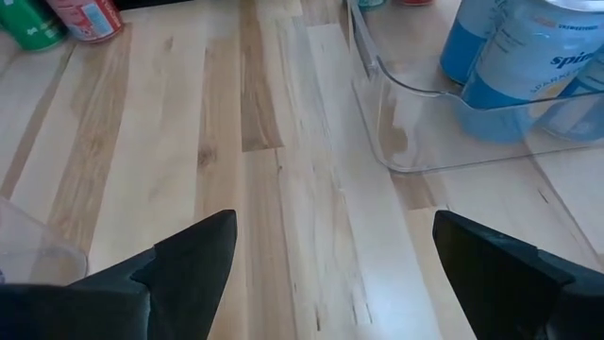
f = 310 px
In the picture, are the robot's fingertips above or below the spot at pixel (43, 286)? above
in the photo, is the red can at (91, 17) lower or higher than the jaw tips higher
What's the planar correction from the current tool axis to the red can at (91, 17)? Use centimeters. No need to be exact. left by 28 cm / up by 10 cm
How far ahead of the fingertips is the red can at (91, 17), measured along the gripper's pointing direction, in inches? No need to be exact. approx. 13 in
